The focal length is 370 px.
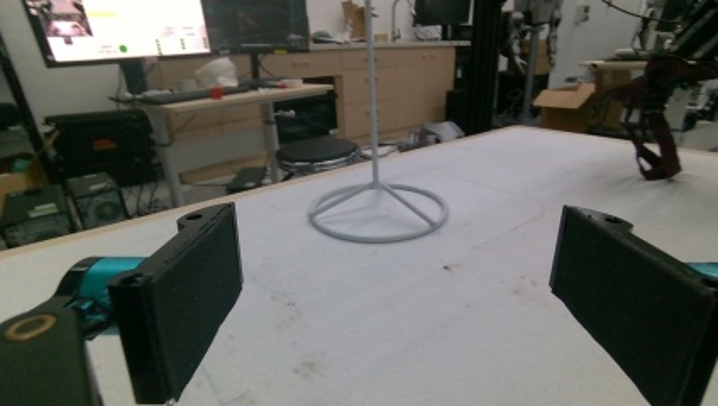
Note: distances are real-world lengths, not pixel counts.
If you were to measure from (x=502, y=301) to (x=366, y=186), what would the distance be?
0.187 metres

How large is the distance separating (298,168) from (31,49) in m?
2.212

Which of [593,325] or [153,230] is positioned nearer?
[593,325]

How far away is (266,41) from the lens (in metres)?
1.814

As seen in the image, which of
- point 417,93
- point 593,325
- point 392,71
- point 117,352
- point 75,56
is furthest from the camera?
point 417,93

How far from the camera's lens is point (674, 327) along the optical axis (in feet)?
0.198

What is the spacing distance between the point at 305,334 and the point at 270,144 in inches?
75.20

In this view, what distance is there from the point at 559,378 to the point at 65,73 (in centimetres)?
309.4

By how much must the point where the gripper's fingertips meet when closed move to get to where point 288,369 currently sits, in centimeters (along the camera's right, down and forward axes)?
(-4.6, 8.1, 7.7)

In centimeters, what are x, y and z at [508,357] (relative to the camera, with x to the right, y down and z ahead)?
(7.9, 8.2, 19.1)

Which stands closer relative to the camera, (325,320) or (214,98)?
(325,320)

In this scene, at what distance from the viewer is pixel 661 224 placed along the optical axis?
322 mm

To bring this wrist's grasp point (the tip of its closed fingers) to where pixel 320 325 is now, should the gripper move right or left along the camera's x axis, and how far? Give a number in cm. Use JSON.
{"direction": "left", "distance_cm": 3.3}

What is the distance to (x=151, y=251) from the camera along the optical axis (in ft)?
1.032

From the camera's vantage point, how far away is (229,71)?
5.608 ft

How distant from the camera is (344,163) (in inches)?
50.76

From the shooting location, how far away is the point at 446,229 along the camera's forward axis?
32.9 centimetres

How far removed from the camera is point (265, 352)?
20.1 centimetres

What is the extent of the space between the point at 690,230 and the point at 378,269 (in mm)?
269

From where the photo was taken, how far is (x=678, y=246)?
0.287 metres

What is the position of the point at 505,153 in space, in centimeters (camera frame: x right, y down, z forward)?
(22.2, -7.3, 54.9)

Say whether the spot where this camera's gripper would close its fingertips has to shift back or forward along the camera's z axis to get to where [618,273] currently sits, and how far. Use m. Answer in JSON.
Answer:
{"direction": "back", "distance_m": 0.038}

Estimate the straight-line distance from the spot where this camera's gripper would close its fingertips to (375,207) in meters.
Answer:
0.268

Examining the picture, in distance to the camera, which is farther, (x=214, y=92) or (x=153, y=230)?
(x=214, y=92)

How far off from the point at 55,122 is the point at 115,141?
307mm

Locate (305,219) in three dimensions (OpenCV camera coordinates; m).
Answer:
(-0.051, 0.017, 0.361)

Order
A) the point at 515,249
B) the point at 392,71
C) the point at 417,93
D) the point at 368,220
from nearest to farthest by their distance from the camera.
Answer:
the point at 515,249 < the point at 368,220 < the point at 392,71 < the point at 417,93
